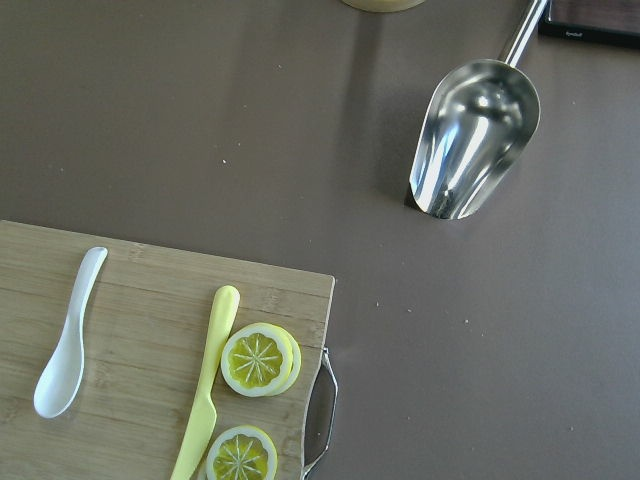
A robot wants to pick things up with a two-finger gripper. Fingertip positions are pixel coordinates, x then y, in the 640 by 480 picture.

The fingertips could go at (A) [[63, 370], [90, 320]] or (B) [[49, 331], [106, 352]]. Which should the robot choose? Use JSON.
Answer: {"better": "B", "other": "too_narrow"}

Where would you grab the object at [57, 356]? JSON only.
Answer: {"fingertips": [[58, 323], [102, 335]]}

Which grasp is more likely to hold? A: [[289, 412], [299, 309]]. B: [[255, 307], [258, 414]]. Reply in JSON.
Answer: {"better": "B", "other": "slips"}

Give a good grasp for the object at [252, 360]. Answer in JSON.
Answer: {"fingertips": [[257, 310], [265, 410]]}

